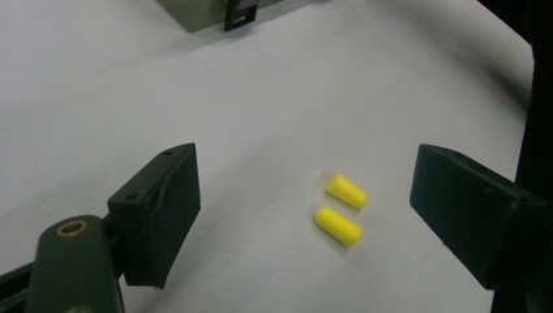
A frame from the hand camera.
[INFO] farther from camera (the point at (515, 77) vs the point at (424, 46)): The point at (515, 77)
[INFO] the point at (453, 82) to the point at (141, 74) depth separation: 14 centimeters
[INFO] measured depth of the point at (309, 200): 16 centimeters
[INFO] the point at (52, 193) depth value: 12 centimeters
[INFO] the point at (118, 56) depth estimate: 16 centimeters
